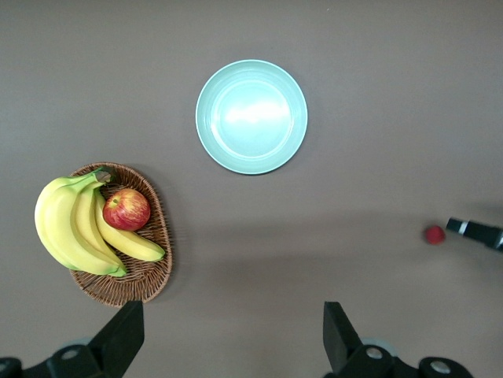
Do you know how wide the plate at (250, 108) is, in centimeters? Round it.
Approximately 20 centimeters

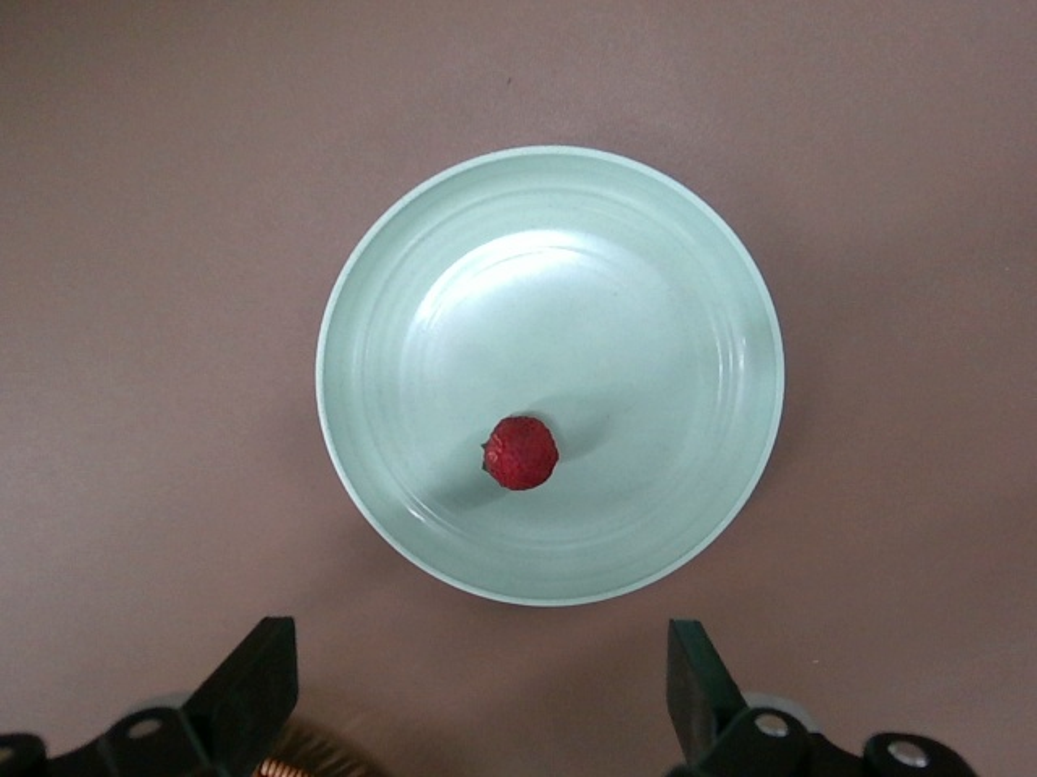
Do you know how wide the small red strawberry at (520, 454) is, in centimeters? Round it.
Approximately 3 centimeters

